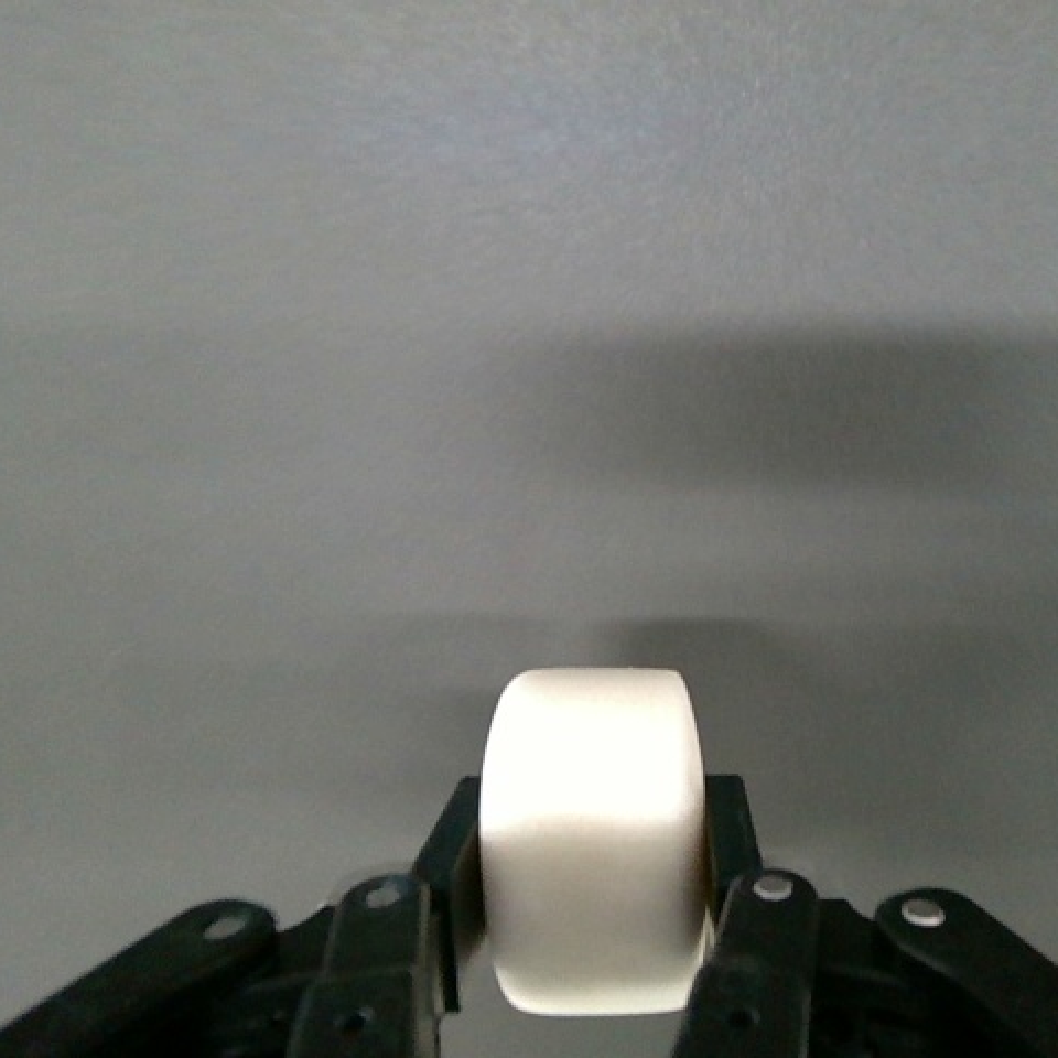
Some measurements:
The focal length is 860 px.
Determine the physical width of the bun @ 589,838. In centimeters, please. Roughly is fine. 4
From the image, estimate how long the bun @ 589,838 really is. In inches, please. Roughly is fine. 2
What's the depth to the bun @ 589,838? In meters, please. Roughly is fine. 0.13
